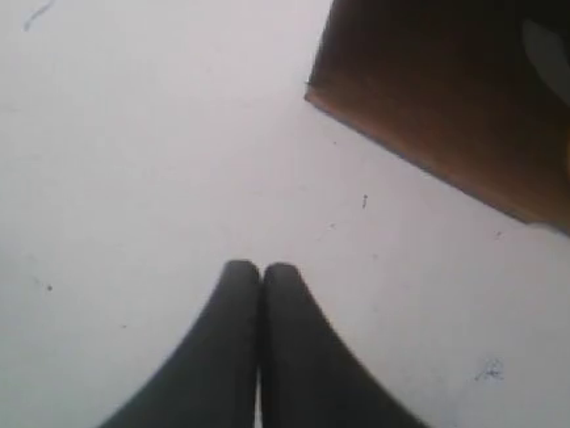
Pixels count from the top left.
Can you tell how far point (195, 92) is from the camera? It's 23.5 centimeters away.
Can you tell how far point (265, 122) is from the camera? It's 23.6 centimeters away.
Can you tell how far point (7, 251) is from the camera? It's 19.8 centimeters away.
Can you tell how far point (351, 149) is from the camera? It's 23.7 centimeters away.
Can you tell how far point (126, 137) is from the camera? It's 22.3 centimeters away.
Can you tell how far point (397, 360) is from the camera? It's 20.7 centimeters away.
